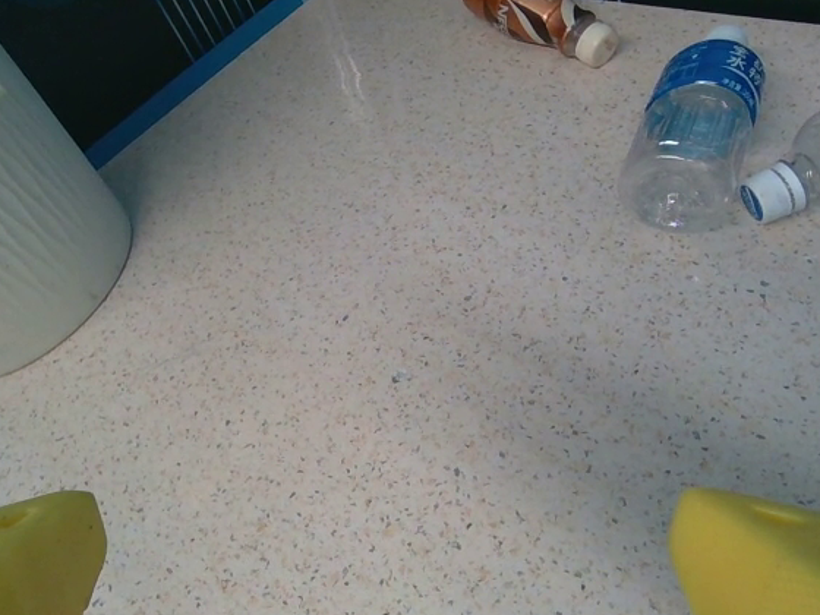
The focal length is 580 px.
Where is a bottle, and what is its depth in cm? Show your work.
Pixel: (677, 186)
Endpoints: (644, 112), (747, 141)
Apparent size = √((747 − 644)² + (141 − 112)²) = 107 px
True size ≈ 6.3 cm
Distance = focal length × true size / apparent size = 580 × 6.3 / 107 = 34.1 cm
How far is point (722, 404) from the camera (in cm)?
29.5
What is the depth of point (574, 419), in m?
0.313
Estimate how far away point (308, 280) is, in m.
0.433
